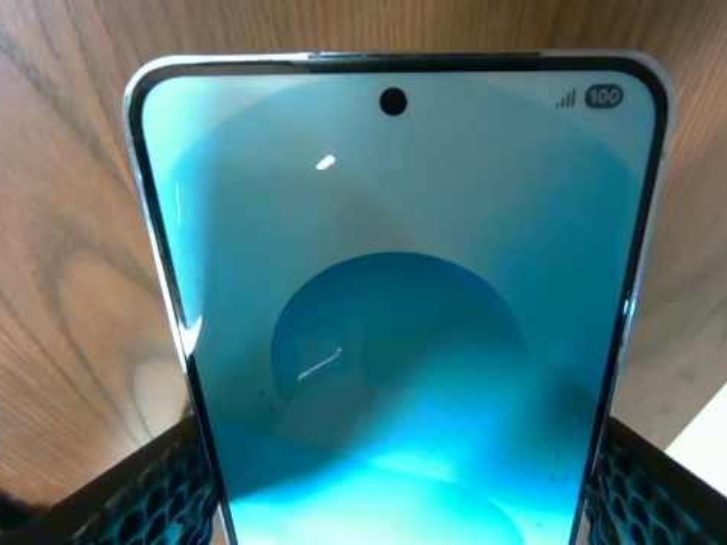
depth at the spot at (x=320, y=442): 8.9 centimetres
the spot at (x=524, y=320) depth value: 7.5 centimetres
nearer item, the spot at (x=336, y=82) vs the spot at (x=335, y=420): the spot at (x=336, y=82)
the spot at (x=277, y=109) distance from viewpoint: 6.7 centimetres
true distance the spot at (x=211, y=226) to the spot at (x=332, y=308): 2.2 centimetres
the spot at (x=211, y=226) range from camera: 7.5 centimetres
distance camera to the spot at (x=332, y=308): 7.8 centimetres
